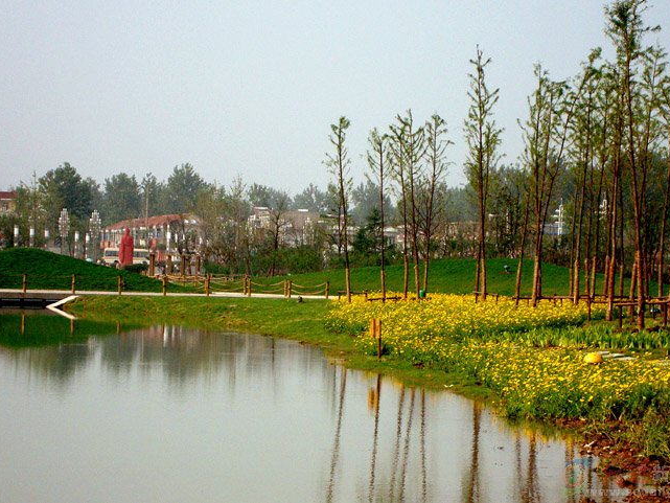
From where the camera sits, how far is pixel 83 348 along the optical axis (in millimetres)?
28013

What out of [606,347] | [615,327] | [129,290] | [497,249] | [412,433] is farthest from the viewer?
[497,249]

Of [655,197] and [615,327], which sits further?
[655,197]

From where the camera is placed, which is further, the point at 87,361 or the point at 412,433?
the point at 87,361

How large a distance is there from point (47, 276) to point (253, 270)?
80.2 feet

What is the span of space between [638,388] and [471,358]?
6.97 m

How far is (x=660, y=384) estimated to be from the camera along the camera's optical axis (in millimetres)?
15499

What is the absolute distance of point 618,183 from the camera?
32012mm

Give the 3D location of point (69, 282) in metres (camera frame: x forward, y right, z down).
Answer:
(54.28, -15.43, 1.82)

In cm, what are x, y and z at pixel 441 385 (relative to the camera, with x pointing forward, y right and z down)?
(2093, 240, 301)

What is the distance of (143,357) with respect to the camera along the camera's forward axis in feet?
86.7

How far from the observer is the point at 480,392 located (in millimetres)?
19699

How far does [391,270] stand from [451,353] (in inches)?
1277

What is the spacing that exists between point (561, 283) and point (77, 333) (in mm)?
25924

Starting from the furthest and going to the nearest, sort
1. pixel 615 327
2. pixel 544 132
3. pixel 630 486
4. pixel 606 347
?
pixel 544 132 → pixel 615 327 → pixel 606 347 → pixel 630 486

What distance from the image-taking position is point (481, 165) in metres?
36.2

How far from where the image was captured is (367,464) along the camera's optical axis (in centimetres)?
1325

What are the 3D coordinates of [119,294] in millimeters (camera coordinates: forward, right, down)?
(49043, -11311, 2252)

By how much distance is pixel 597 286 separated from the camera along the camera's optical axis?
47625 mm

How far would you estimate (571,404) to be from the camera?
53.4 ft

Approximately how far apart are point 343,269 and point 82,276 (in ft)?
53.2

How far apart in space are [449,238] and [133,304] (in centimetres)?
3733

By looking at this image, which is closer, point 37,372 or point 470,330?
point 37,372
